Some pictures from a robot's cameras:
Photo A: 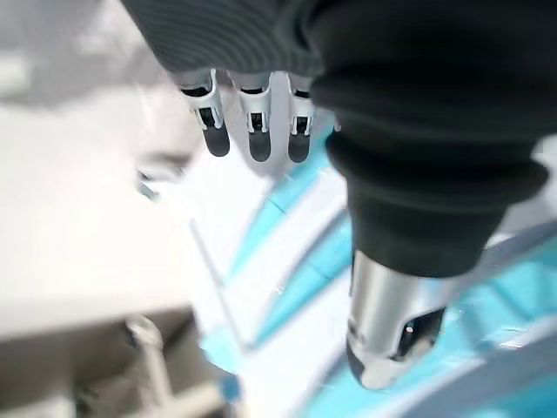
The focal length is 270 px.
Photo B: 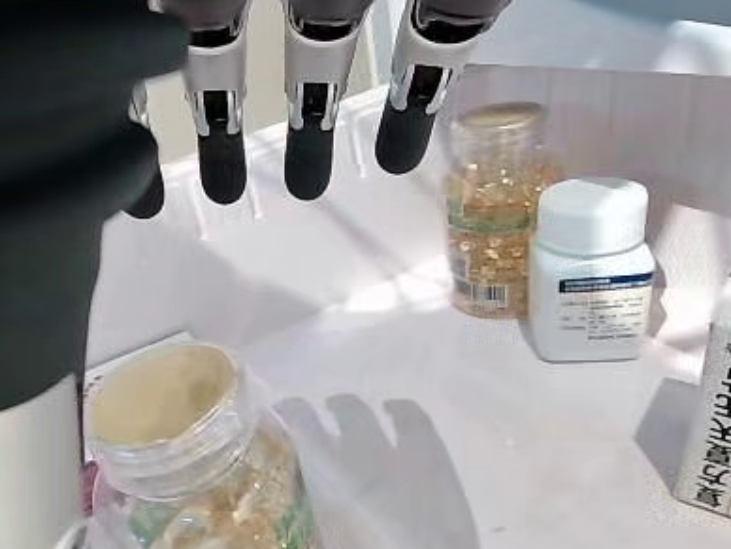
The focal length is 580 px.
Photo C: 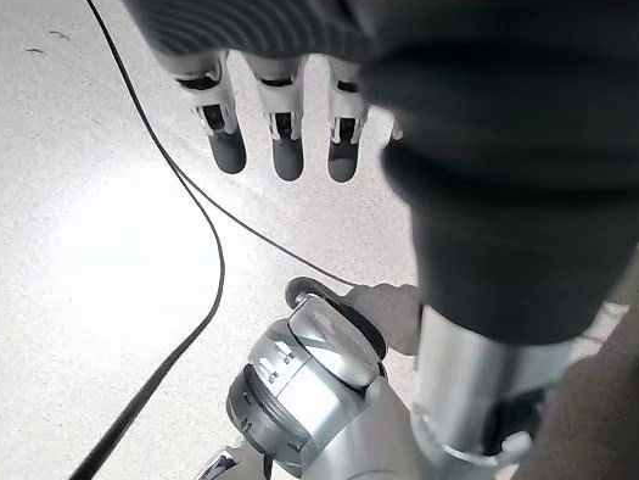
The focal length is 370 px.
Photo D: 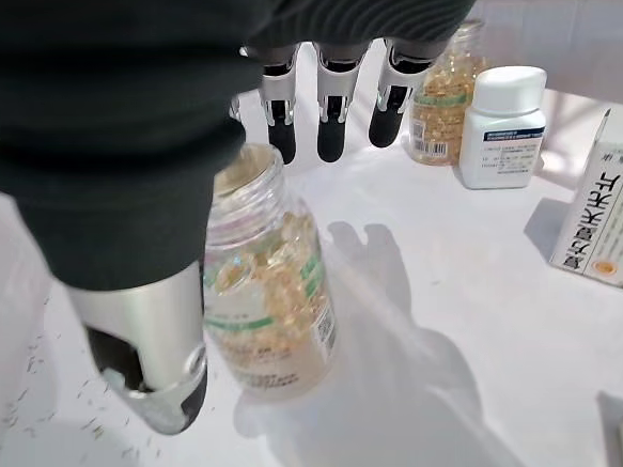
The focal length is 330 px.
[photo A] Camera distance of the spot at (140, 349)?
I'd say 1133 mm.
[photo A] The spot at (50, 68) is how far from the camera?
The camera is 460 mm from the spot at (50, 68).
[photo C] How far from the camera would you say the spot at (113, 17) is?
Somewhere near 657 mm.
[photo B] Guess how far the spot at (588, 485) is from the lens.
208 mm from the camera.
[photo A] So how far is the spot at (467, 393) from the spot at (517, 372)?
~34 mm
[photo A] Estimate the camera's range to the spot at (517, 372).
Approximately 169 mm.
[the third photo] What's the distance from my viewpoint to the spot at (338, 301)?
I'd say 583 mm.
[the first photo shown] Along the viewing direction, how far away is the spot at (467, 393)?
185 mm or so.
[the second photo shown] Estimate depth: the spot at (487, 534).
Roughly 196 mm.
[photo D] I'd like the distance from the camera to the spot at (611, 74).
The camera is 206 mm from the spot at (611, 74).
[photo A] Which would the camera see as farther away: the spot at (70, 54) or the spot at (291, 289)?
My answer is the spot at (70, 54).
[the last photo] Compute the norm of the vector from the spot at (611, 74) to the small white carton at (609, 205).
Close to 135 mm.
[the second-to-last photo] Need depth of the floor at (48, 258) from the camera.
Estimated at 619 mm.
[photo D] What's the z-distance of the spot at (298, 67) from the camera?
Somewhere near 240 mm.
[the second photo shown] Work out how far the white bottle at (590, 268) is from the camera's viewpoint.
The depth is 244 mm.
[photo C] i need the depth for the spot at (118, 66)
Close to 647 mm.
